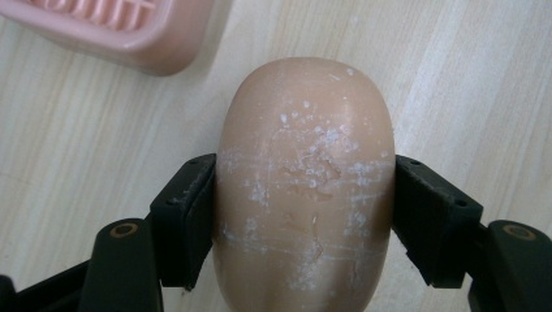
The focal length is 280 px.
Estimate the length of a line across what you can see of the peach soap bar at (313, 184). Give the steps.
Actual size ≈ 5.1 cm
Edges: (216, 184), (393, 184)
Apparent size = 393 - 216 = 177 px
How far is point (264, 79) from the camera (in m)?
0.08
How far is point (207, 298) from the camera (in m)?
0.15
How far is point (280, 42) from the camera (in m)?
0.14
